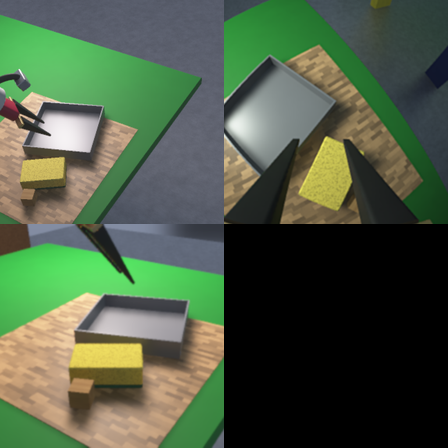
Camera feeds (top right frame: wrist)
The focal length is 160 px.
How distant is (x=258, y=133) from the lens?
0.30 m

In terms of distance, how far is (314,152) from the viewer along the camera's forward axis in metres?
0.30

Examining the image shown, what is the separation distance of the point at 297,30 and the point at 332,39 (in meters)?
0.10

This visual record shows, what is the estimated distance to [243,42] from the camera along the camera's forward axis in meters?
0.38

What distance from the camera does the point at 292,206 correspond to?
10.33 inches

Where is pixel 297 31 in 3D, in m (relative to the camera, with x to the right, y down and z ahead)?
(-0.105, -0.219, 0.392)

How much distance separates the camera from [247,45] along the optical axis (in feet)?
1.22

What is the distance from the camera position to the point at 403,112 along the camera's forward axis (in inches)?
52.37

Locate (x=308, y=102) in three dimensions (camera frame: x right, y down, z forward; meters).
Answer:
(-0.057, -0.019, 0.325)

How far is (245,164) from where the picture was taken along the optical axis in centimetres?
27.9

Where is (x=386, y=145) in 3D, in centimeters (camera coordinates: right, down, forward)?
(10.2, 6.8, 30.9)

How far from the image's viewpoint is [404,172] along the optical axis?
0.29m

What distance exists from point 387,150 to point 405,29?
189.4cm

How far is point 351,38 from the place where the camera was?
5.096ft

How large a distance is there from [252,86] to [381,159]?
321mm

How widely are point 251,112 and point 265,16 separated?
1.063 feet
